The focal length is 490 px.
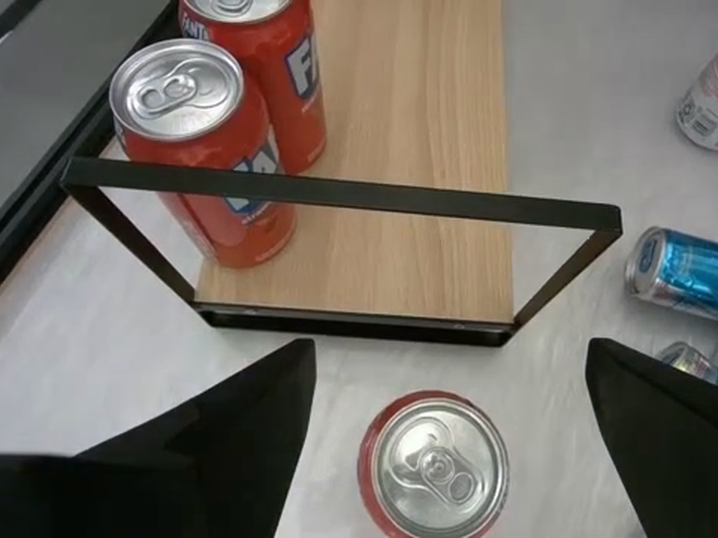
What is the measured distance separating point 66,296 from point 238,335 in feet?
0.408

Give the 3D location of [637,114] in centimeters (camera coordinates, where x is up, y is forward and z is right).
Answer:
(13.7, 40.7, 24.6)

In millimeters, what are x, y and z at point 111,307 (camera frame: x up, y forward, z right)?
(-27, 349, -170)

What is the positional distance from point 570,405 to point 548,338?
1.88 inches

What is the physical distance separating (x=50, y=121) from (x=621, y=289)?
1603 mm

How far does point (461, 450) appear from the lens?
0.190 m

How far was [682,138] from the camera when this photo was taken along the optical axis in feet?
1.301

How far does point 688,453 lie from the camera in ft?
0.224

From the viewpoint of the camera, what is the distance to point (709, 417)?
0.210 ft

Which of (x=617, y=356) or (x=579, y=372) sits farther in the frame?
(x=579, y=372)

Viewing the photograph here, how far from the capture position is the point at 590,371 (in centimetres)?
10.1

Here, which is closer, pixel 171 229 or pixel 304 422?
pixel 304 422

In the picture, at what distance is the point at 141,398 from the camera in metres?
0.324

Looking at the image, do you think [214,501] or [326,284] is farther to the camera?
[326,284]

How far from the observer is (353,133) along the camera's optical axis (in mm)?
350

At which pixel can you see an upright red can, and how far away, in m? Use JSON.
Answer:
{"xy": [434, 467], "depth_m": 0.187}

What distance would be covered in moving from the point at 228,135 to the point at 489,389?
0.228 meters

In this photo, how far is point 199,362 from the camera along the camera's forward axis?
33.3 cm
